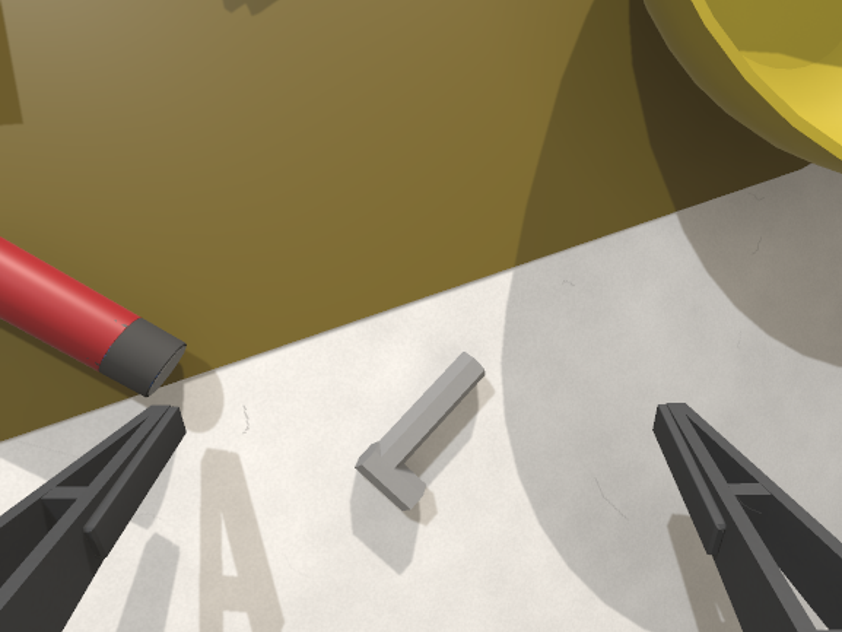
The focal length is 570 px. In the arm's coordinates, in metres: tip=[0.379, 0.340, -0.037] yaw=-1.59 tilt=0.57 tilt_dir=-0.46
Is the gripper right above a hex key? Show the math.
Hex key: pixel (413, 431)
Going straight down, the gripper lands at: (400, 399)
Offset right in the image: about 0.002 m
Offset up in the image: about -0.007 m
Image right, in the arm's axes = (cos(yaw), sin(yaw)) = (cos(-1.59), sin(-1.59)) = (-0.019, -1.000)
Image up, in the arm's axes = (-sin(yaw), cos(yaw)) = (1.000, -0.019)
Move = offset right * image right + offset up * image up = 0.002 * (-0.019, -1.000) + (-0.007) * (1.000, -0.019) = (-0.007, -0.002) m
Goal = tip + move = (0.379, 0.340) + (-0.007, -0.002) = (0.372, 0.338) m
Distance to move = sqrt((-0.007)^2 + (-0.002)^2) = 0.007 m
Lined up (within 0.02 m)? 0.007 < 0.02, so yes
